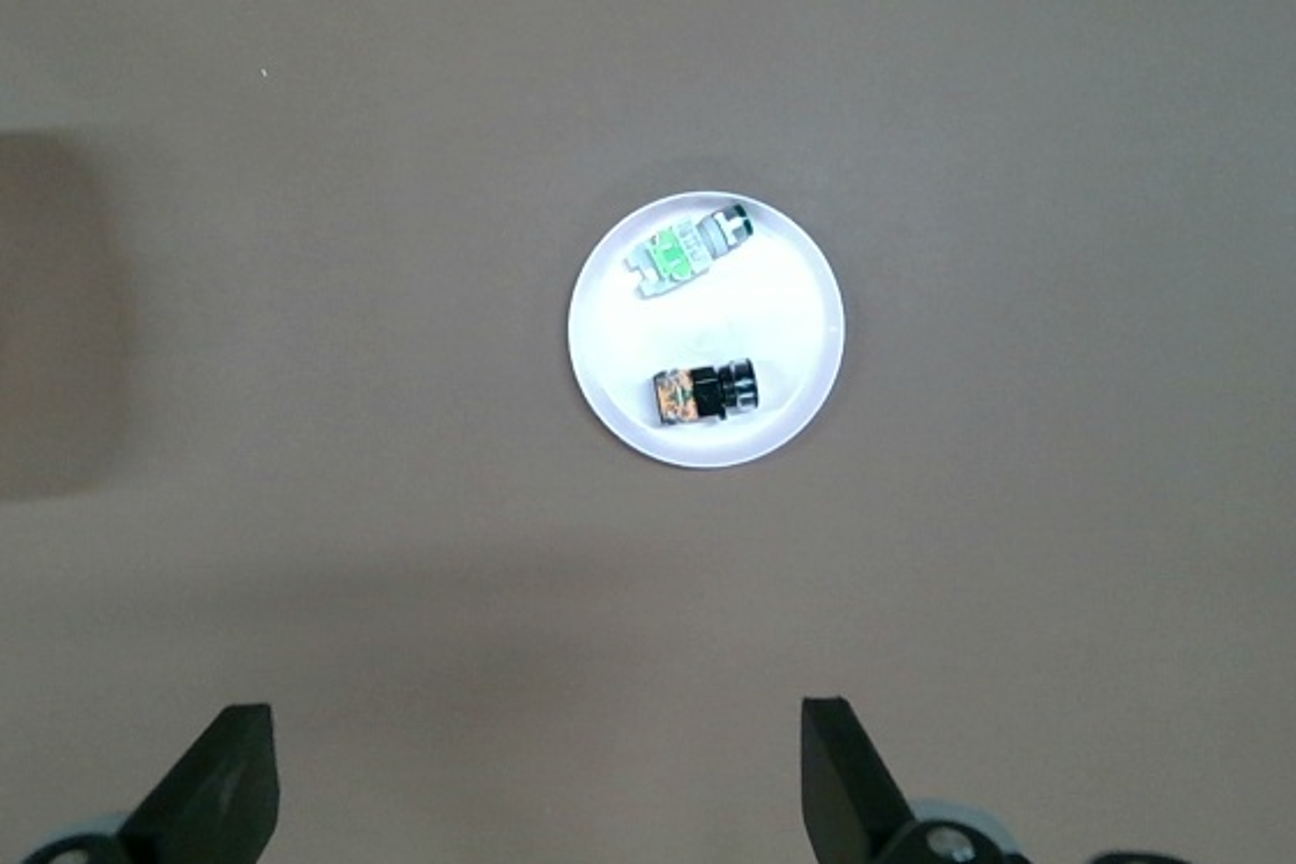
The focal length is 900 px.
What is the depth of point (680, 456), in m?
0.61
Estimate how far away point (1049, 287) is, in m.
0.61
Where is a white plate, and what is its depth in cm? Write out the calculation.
Location: (768, 306)
Edges: (609, 233), (802, 426)
Size in pixels = sqrt((802 - 609)^2 + (426 - 233)^2) = 273 px
True size: about 18.3 cm
Depth = focal length * true size / size in pixels = 900 * 18.3 / 273 = 60.3 cm
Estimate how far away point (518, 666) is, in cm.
62.5
